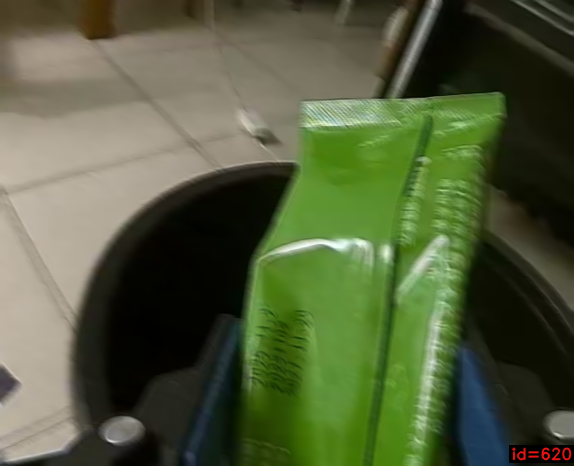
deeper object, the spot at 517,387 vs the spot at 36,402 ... spot at 36,402
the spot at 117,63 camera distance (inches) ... 74.8
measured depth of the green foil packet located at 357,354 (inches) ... 4.2
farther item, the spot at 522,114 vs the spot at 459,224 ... spot at 522,114
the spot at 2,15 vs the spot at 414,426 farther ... spot at 2,15
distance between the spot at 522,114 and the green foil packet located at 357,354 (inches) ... 57.2
